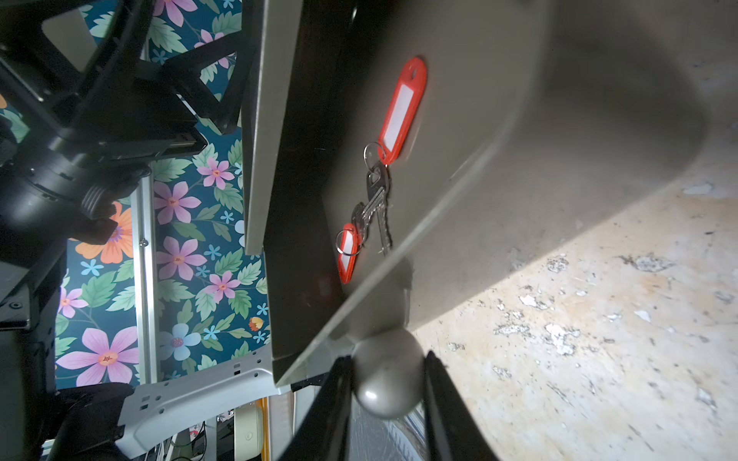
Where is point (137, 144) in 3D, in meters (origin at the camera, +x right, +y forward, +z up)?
(-0.150, 0.159, 0.047)

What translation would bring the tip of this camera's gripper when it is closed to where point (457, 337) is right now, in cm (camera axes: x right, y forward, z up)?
(8.9, 20.7, -7.1)

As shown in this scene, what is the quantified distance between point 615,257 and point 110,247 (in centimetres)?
80.7

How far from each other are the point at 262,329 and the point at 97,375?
33.0 cm

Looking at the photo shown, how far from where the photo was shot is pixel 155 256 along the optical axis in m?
0.570

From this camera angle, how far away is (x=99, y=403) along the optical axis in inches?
12.12

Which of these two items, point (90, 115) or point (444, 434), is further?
point (90, 115)

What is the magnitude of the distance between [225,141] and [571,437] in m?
0.744

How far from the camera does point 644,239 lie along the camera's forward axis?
16.4 cm

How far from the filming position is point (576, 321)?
7.78 inches

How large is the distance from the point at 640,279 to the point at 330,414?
0.206m

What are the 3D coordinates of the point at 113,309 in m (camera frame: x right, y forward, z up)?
(-0.574, 0.555, -0.169)

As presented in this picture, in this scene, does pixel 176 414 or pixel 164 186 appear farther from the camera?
pixel 164 186

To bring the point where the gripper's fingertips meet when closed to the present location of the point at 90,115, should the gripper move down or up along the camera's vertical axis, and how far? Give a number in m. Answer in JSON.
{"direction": "up", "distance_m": 0.099}

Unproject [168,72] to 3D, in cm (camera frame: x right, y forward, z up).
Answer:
(-16.7, 20.3, 11.2)

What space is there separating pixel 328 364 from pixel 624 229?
0.206 m

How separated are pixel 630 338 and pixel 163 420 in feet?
1.579

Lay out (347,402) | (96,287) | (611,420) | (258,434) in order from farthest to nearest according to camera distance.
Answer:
(258,434), (96,287), (611,420), (347,402)

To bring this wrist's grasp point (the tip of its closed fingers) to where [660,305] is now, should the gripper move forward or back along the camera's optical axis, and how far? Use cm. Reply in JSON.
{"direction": "forward", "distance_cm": 6.3}

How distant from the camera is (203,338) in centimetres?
65.8

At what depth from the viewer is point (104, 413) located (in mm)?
301

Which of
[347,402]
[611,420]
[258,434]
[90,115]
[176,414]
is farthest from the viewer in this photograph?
[258,434]

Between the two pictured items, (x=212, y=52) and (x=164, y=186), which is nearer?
(x=212, y=52)

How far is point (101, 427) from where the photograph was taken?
0.292 m

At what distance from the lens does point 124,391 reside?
32.3 centimetres

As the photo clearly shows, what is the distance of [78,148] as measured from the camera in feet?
0.423

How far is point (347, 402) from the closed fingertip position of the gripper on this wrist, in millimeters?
15
